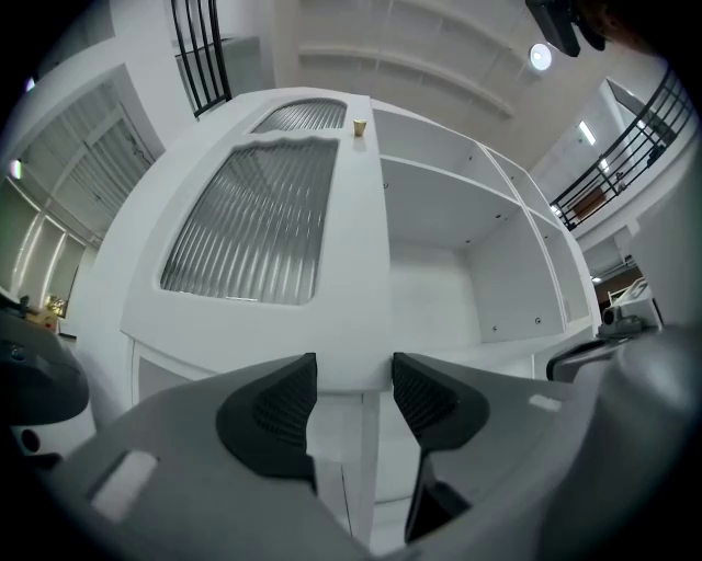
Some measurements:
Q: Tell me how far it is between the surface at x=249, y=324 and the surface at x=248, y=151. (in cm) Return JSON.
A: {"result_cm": 27}
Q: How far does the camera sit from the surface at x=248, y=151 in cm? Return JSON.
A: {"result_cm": 20}
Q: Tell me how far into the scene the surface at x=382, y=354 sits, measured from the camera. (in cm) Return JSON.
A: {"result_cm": 10}
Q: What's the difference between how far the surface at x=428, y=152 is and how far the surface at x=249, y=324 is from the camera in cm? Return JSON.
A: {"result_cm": 36}
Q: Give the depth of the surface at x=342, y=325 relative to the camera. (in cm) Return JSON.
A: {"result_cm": 11}
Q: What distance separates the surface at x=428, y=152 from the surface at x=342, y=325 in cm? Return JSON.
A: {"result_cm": 65}
